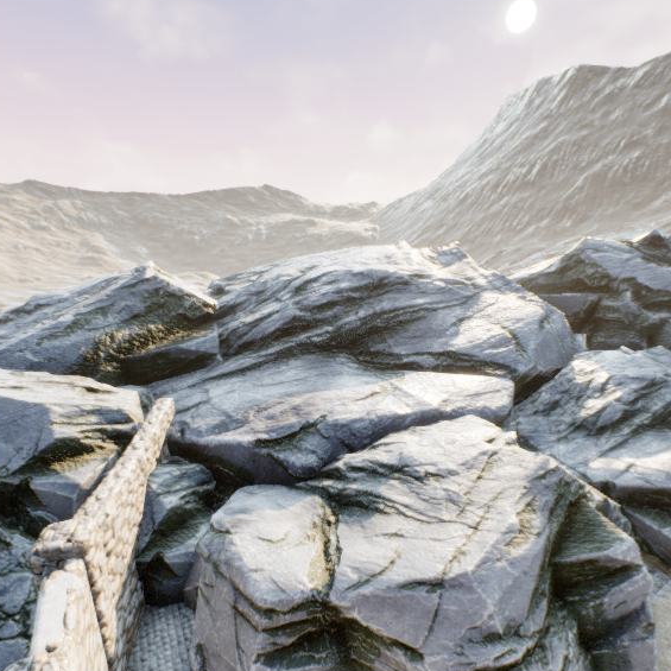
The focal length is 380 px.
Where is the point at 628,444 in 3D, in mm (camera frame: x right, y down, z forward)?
(7750, 2902, 10114)

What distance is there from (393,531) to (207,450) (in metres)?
5.55

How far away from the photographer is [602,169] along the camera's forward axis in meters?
73.7

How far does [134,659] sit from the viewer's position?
6.80 m

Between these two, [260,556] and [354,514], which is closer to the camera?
[260,556]

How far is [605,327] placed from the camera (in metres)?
17.1

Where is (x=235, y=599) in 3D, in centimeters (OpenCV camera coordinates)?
(-160, 422, 597)

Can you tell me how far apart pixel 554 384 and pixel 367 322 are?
6.63 metres

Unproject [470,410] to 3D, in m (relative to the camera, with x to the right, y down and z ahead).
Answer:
(3.45, 1.92, 9.73)

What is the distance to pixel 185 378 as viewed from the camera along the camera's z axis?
13515 millimetres

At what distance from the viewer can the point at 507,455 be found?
707 centimetres

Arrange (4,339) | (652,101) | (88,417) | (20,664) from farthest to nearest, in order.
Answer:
(652,101) → (4,339) → (88,417) → (20,664)

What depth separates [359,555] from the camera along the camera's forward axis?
19.4ft

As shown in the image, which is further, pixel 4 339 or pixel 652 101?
pixel 652 101

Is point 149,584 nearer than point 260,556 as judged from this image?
No

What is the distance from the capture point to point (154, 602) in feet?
25.7

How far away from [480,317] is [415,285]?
10.0 ft

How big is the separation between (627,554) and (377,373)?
7721 millimetres

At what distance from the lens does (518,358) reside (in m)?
11.9

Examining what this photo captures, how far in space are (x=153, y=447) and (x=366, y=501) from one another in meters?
5.55

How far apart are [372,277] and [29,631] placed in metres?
13.9

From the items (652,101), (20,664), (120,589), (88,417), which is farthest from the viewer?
(652,101)

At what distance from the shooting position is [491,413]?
969cm
